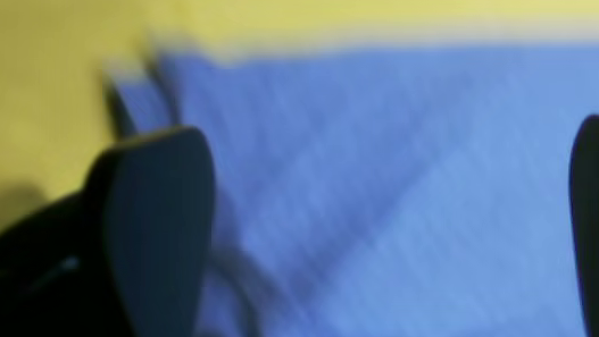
If I'm looking through this camera, how far away is point <239, 138>? Measure in inches. -> 12.3
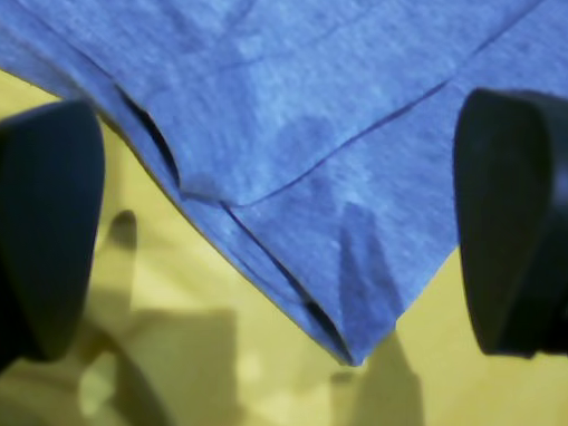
If I'm looking through this camera, how far away is point <167, 156>? Measure in inches. -> 8.1
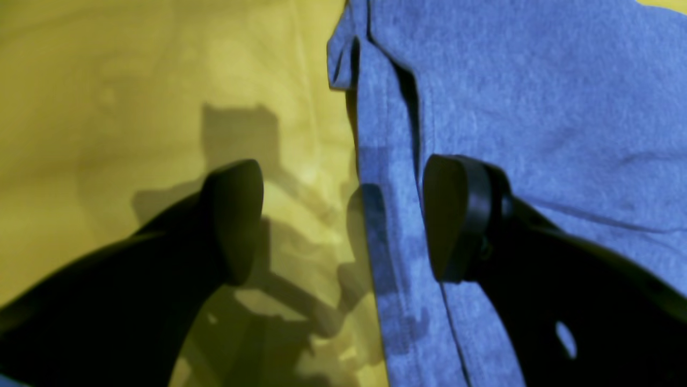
If I'm looking through this camera, how far away is point <355, 278>? Measure in inches. -> 6.6
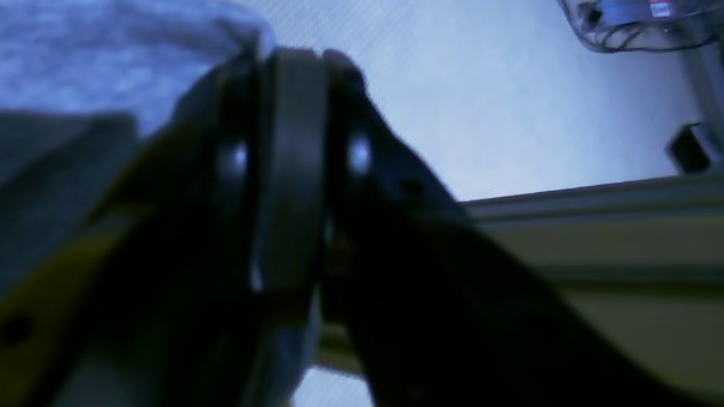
If I'm looking through this camera, how far away is point <633, 57>? Measure in inches. -> 61.3
